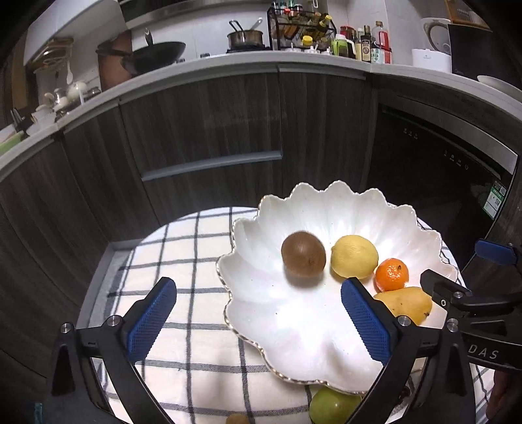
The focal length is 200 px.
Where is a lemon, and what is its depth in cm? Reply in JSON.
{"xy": [354, 256], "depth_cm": 21.0}
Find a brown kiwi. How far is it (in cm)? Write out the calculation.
Position in the image: (303, 254)
Edges: (298, 231), (309, 278)
Size in pixels = √((309 - 298)² + (278 - 231)²) = 48 px
Physical size ≈ 5.5 cm
Distance = focal length × physical size / size in pixels = 200 × 5.5 / 48 = 22.9 cm
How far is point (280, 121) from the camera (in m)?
0.662
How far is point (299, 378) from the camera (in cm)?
11.1
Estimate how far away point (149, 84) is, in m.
0.498
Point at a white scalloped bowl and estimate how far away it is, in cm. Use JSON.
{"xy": [326, 209], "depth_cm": 30.3}
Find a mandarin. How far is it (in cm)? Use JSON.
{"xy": [391, 274], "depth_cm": 19.2}
